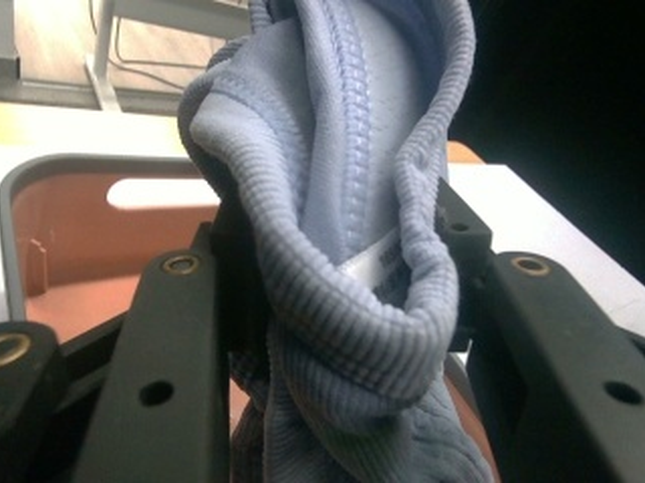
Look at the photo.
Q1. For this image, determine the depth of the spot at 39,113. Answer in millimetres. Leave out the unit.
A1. 405

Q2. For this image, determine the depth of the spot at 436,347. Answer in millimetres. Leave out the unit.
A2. 69

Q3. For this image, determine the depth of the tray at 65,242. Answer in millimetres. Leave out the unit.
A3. 250

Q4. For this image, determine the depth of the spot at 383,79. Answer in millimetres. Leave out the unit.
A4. 94

